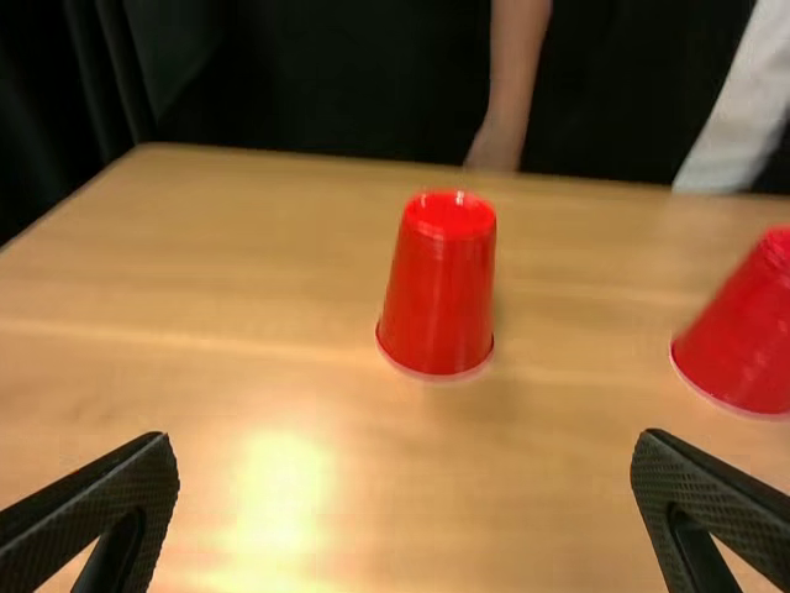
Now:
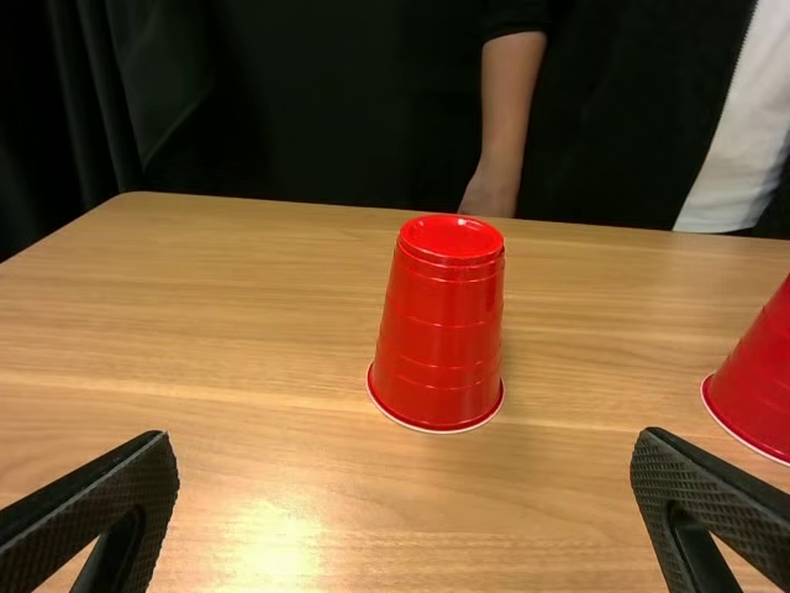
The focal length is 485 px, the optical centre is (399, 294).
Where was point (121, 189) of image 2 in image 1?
[135, 140]
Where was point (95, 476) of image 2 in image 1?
on the gripper
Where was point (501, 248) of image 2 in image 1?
[494, 225]
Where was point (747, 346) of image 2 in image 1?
[711, 311]
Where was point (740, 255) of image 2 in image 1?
[730, 215]
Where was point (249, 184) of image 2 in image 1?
[260, 134]
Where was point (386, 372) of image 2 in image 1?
[392, 327]
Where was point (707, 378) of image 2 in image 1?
[675, 339]
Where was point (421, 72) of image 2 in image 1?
[430, 23]
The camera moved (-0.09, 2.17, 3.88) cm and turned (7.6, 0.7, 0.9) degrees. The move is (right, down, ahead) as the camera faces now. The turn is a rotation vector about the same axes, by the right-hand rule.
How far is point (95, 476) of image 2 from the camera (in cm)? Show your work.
Same point in image 1: it moves with the camera, so can't triangulate
Depth by eye ≈ 6.7 cm
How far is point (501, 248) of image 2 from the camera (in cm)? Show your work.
Same point in image 1: (494, 225)
Lens distortion: small
With the camera's turn undone = (494, 225) rotated by (-7.6, -0.7, -0.9) degrees = (486, 288)
Shift in y = 288 - 248 = 40 px
Pixels from centre = 288 - 294 = -6 px
Depth = (focal length × move down - pixels from centre × move ahead) / shift = (485 × 2.17 - (-6) × 3.88) / 40 = (1052.45 - (-23.28)) / 40 = 1075.73 / 40 = 26.9 cm
